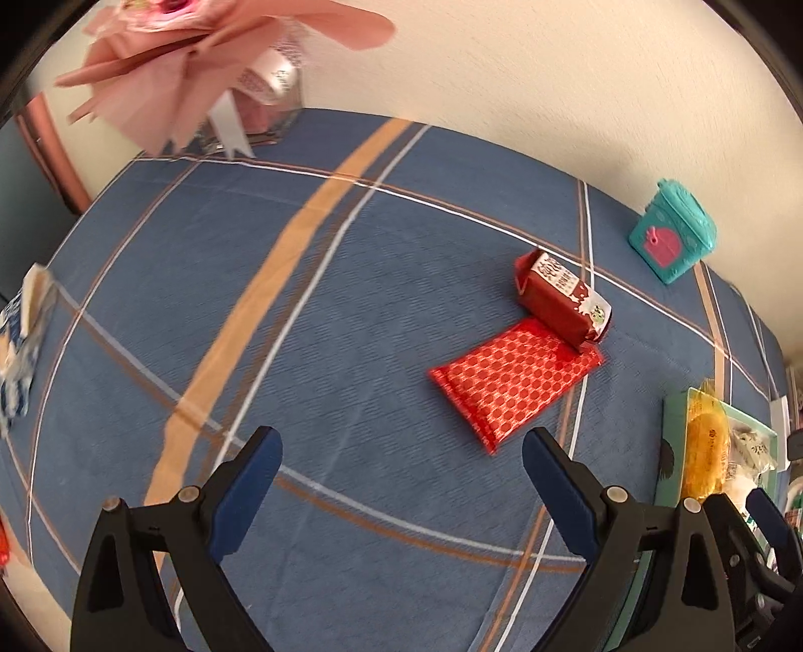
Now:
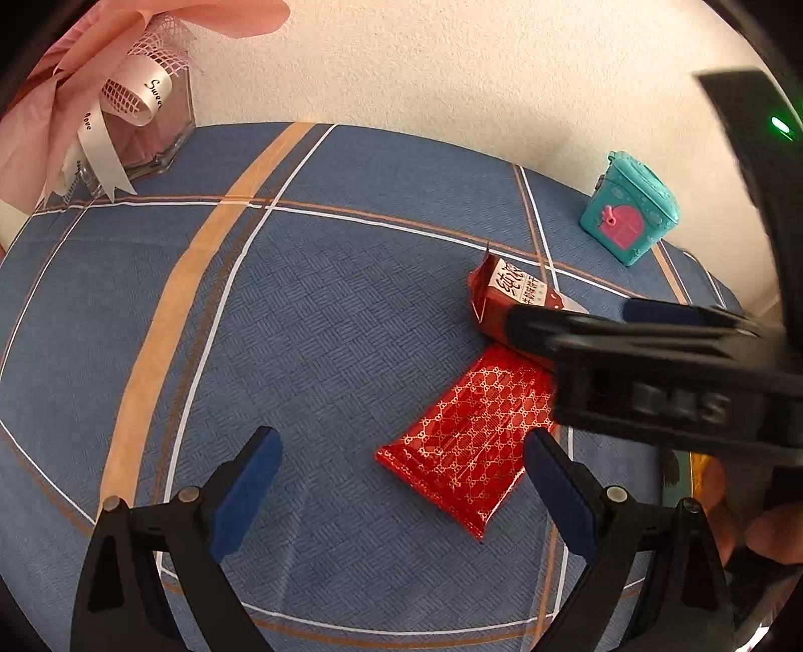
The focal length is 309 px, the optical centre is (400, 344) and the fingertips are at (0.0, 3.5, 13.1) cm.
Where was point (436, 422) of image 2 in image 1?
[476, 359]
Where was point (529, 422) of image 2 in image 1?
[546, 377]
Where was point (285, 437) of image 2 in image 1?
[365, 350]
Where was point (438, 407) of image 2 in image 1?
[480, 349]
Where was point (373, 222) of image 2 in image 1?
[453, 211]
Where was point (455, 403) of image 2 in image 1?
[492, 349]
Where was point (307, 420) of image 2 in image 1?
[384, 341]
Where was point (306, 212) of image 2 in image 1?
[402, 196]
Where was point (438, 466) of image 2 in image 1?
[472, 389]
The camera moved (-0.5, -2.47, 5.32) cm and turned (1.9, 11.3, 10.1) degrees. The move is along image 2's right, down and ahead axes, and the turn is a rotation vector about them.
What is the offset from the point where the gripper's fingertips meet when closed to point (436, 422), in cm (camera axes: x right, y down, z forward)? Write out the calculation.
In image 1: (476, 359)
Lens distortion: small
Corrected for the turn = (476, 359) rotated by (-1.9, -11.3, -10.1) degrees = (416, 361)
Disparity in y = 361 - 422 = -61 px
Pixels from centre = 361 - 344 = 17 px
Depth = (focal length * move down - pixels from centre * move ahead) / disparity = (309 * (-2.47) - 17 * 5.32) / (-61) = (-763.23 - 90.44) / (-61) = -853.67 / (-61) = 14.0 cm
Right of the camera = (x - centre x) * depth / focal length = (436 - 400) * 14.0 / 309 = 1.6 cm
Down from the camera = (y - centre y) * depth / focal length = (422 - 344) * 14.0 / 309 = 3.5 cm
Offset = (right, down, depth) - fingertips = (1.6, 3.5, 14.0) - (0.0, 3.5, 13.1) = (1.6, 0.0, 0.9) cm
Between the fingers? maybe
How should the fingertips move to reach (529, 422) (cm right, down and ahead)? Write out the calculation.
In image 1: (546, 377)
Lens distortion: too large to triangulate
Depth by eye ≈ 13.9 cm
Right of the camera ≈ 6.3 cm
Down from the camera ≈ 3.8 cm
Offset = (right, down, depth) - fingertips = (6.3, 3.8, 13.9) - (0.0, 3.5, 13.1) = (6.3, 0.3, 0.8) cm
Between the fingers? no
